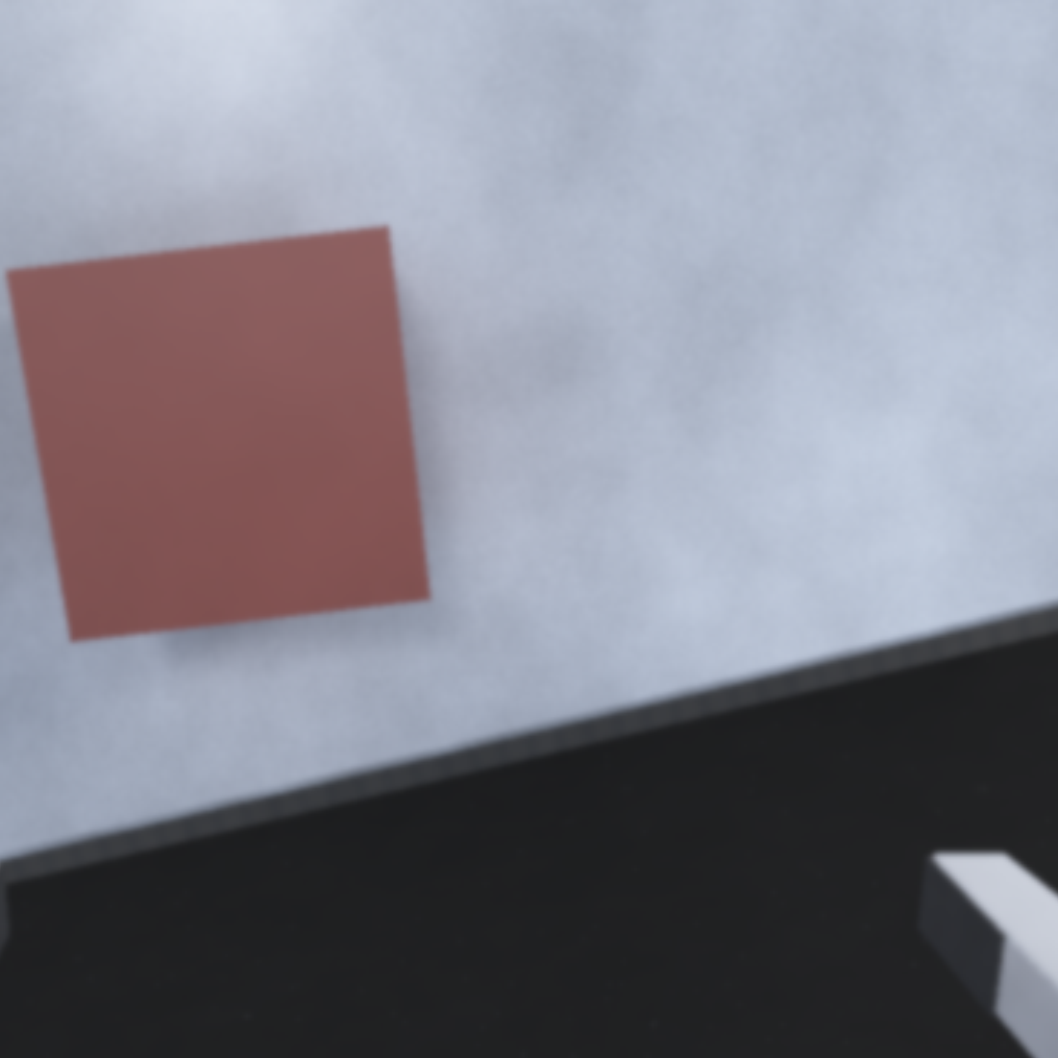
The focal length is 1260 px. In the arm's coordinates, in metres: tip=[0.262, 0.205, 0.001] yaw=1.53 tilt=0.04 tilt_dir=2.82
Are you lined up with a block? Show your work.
Block: at (223, 433)
Going straight down, the gripper lands at: (429, 680)
Gap right in the image ≈ -0.032 m
Gap up in the image ≈ 0.052 m
Image right, in the arm's axes = (cos(yaw), sin(yaw)) = (cos(1.53), sin(1.53)) = (0.041, 0.999)
Image up, in the arm's axes = (-sin(yaw), cos(yaw)) = (-0.999, 0.041)
Move = gap right · image right + gap up · image up = -0.032 · (0.041, 0.999) + 0.052 · (-0.999, 0.041) = (-0.053, -0.030) m
New position = tip + move = (0.262, 0.205) + (-0.053, -0.030) = (0.209, 0.175) m
Distance to move = √((-0.053)² + (-0.030)²) = 0.061 m
Lined up (within 0.02 m)? 0.061 ≥ 0.02, so no
